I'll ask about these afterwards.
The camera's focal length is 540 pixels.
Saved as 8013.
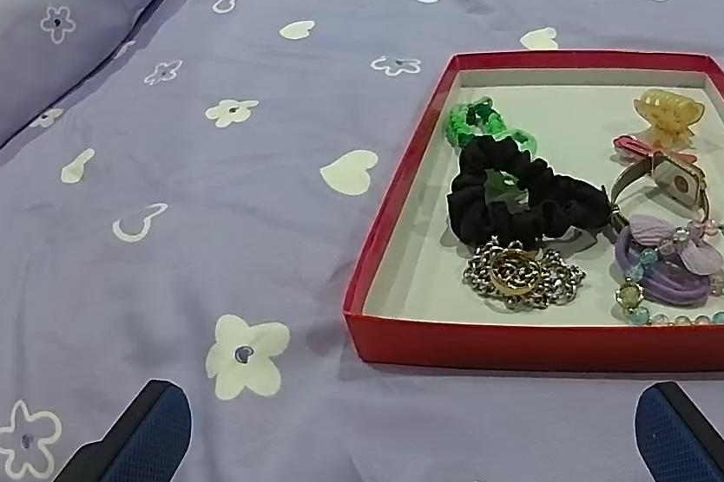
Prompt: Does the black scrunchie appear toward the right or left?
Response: right

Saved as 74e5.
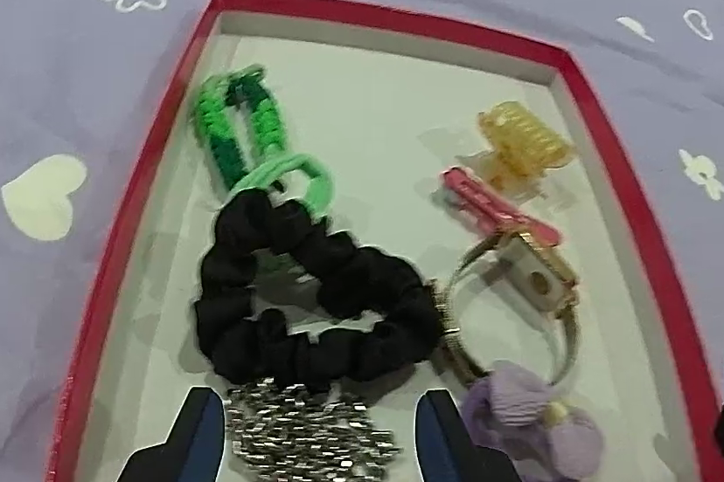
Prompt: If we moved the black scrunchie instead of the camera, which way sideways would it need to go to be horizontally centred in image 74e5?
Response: right

